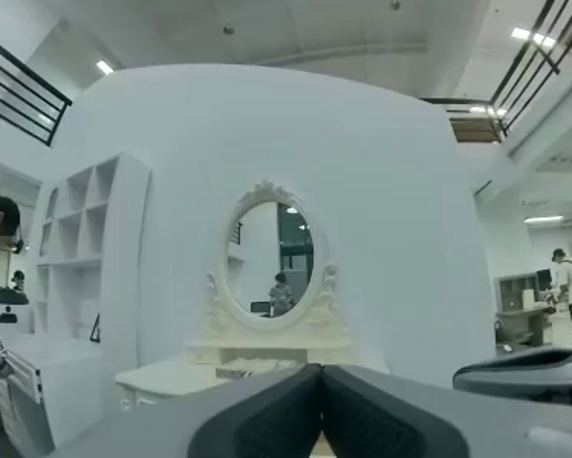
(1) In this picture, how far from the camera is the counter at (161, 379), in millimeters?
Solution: 689
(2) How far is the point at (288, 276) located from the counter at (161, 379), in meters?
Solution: 0.673
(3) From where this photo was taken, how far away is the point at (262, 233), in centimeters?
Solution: 116.3
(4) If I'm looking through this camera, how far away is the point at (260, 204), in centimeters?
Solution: 120.0
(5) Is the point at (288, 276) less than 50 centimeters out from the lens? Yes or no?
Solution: no
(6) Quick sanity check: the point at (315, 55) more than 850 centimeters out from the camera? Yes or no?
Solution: no
